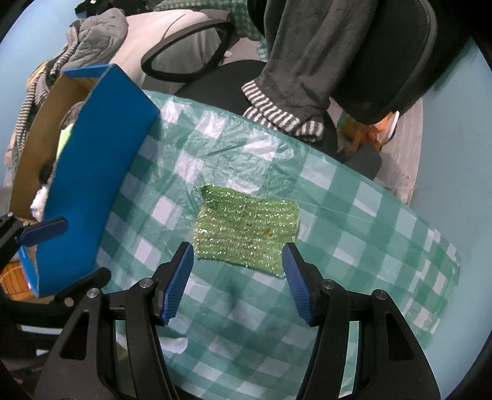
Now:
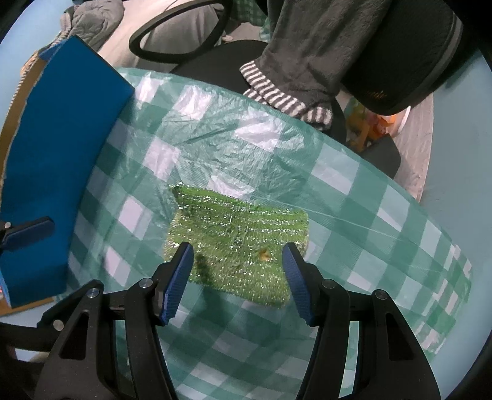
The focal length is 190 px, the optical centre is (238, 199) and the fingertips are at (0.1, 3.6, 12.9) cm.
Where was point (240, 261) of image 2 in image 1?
[251, 238]
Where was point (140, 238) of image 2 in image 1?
[171, 228]
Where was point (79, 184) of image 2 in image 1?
[112, 189]
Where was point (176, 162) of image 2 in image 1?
[200, 170]
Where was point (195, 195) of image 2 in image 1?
[219, 191]
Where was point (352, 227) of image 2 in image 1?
[334, 213]
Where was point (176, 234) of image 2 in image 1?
[202, 222]
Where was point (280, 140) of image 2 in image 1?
[276, 152]
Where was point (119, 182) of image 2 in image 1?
[152, 186]
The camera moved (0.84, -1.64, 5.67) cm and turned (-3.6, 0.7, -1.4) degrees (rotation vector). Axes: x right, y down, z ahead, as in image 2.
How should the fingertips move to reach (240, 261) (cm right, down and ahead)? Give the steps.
Match in image 1: (251, 238)
Lens distortion: small
Without the rotation = (251, 238) rotated by (3.6, -0.7, 1.4) degrees = (248, 226)
Parallax in y = 226 - 261 = -35 px
Pixels from centre = 226 - 199 = 27 px
Depth = (focal length × move down - pixels from centre × move ahead) / parallax = (190 × (-1.64) - 27 × 5.67) / (-35) = (-311.6 - 153.09) / (-35) = -464.69 / (-35) = 13.3 cm
Right of the camera ≈ 0.2 cm
Down from the camera ≈ 4.6 cm
Offset = (right, down, depth) - fingertips = (0.2, 4.6, 13.3) - (0.1, 3.6, 12.9) = (0.1, 1.0, 0.4) cm
Would closing now pinch that exact spot? yes
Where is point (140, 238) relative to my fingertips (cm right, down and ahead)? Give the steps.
Match in image 1: (171, 228)
Lens distortion: too large to triangulate
Estimated depth ≈ 15.5 cm
Right of the camera ≈ -9.0 cm
Down from the camera ≈ 3.6 cm
Offset = (right, down, depth) - fingertips = (-9.0, 3.6, 15.5) - (0.1, 3.6, 12.9) = (-9.1, 0.0, 2.6) cm
Would closing now pinch that exact spot? no
